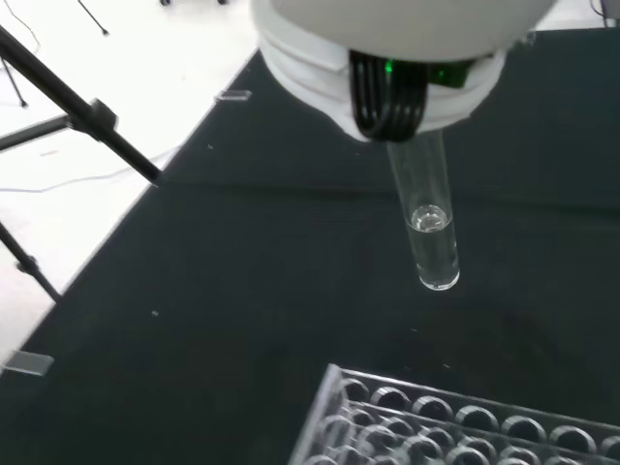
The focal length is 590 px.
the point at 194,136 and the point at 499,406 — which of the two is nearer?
the point at 499,406

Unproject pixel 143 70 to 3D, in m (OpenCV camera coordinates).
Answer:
(-0.748, -0.724, 2.639)

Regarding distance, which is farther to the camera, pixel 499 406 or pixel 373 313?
pixel 373 313

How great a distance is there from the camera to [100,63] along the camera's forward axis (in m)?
2.765

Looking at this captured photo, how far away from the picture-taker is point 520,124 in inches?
24.27

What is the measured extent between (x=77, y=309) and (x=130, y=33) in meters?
2.747

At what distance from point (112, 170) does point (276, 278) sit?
1850 mm

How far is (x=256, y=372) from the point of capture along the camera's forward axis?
448mm

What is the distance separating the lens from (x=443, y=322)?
0.452 m

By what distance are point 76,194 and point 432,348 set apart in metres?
1.956

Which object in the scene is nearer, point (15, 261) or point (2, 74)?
point (15, 261)

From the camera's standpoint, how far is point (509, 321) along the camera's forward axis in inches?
17.43

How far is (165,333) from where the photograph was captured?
0.493 m

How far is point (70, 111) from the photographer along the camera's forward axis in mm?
640

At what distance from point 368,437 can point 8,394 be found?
0.296 m

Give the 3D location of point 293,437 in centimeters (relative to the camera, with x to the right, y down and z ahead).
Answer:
(-1.3, 13.9, 40.4)

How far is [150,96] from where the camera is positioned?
8.003 feet
